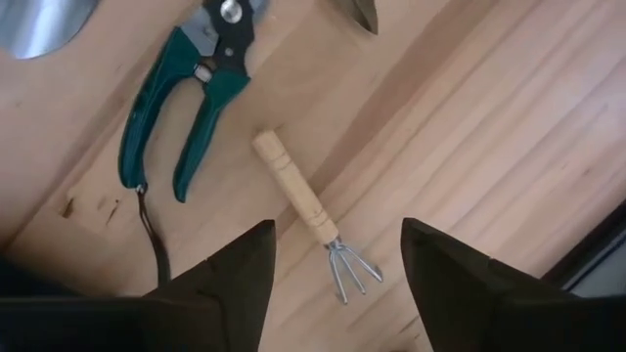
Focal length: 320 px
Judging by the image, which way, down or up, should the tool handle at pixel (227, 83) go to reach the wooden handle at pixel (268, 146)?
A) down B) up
A) down
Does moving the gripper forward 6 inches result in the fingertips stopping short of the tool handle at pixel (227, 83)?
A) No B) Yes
A) No
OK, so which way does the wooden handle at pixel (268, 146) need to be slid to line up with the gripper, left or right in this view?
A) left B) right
B) right
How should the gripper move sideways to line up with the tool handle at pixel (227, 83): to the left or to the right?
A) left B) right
A) left
